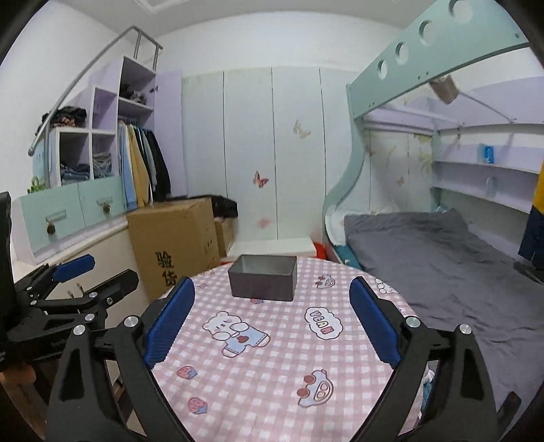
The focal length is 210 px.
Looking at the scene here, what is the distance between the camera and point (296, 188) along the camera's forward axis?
1.64 metres

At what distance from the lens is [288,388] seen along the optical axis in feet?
0.73

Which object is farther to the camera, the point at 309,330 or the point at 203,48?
the point at 203,48

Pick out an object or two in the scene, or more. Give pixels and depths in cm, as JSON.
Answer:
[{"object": "pink checked cloth", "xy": [272, 356], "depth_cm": 28.4}, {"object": "grey metal box", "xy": [261, 278], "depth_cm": 42.9}]

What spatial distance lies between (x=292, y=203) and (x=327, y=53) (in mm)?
1391

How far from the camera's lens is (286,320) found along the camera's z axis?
371 mm

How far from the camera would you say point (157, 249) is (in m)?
1.03

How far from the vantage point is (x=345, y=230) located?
1407 millimetres

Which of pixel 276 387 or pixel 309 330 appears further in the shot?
pixel 309 330

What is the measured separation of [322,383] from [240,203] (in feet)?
5.05

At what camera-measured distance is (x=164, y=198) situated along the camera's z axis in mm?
1489

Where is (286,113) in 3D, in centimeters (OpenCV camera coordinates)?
(11.7, -84.4, 149.1)

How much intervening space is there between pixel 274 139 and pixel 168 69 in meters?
1.23

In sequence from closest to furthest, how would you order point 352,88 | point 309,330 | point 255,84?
point 309,330, point 352,88, point 255,84

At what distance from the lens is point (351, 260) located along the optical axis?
3.832ft

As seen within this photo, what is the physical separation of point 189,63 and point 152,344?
2069mm

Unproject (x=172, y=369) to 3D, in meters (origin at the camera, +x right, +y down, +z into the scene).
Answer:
(-0.156, 0.233, 0.246)

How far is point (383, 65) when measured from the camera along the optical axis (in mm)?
821
